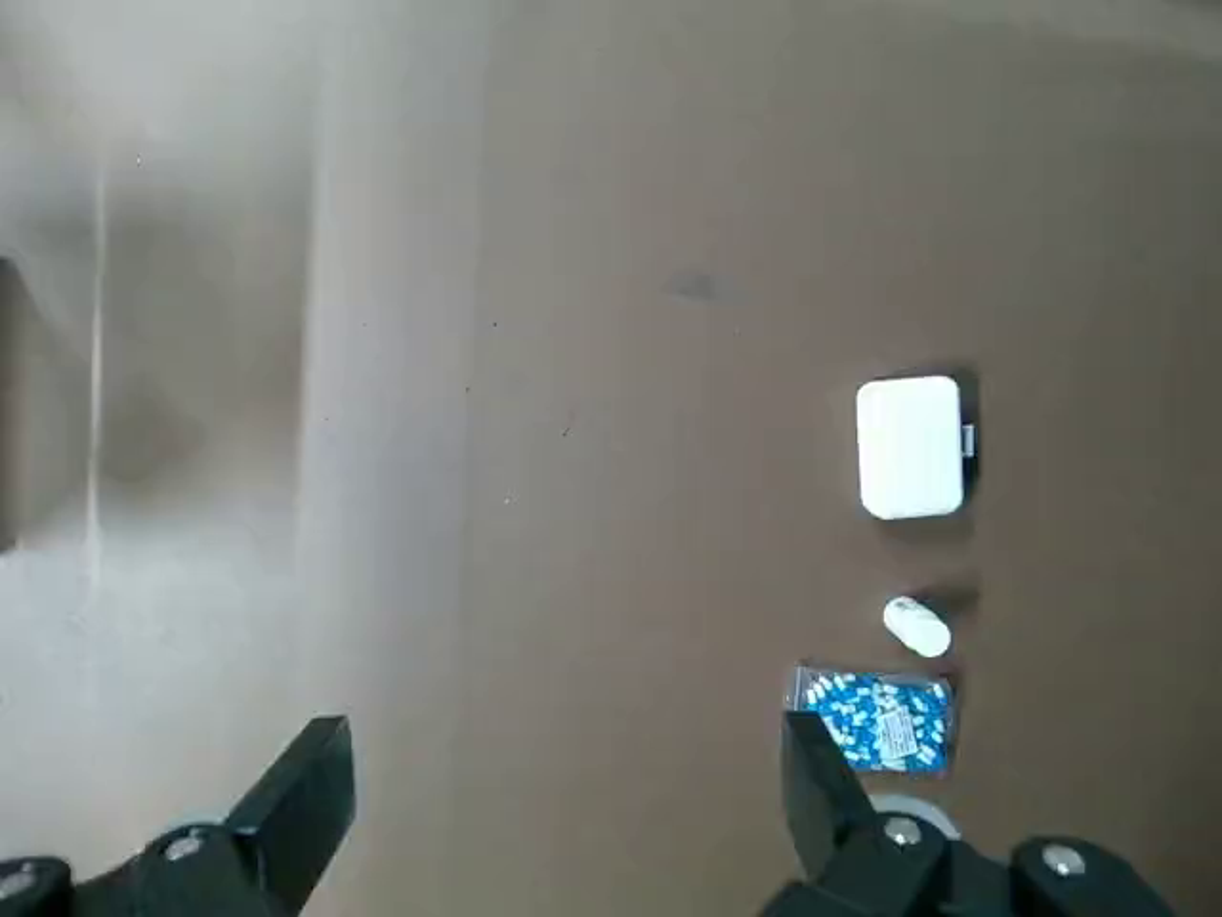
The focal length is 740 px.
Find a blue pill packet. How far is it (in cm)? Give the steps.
Pixel: (888, 721)
Opposite edges: (866, 771), (873, 674)
Apparent span = sqrt((873 - 866)**2 + (771 - 674)**2) = 97 px
Actual span ~ 8.3 cm
Distance = focal length * actual span / apparent span = 740 * 8.3 / 97 = 63.3 cm
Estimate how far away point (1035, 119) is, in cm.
57.9
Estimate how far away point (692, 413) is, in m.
0.598
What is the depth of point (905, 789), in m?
0.638
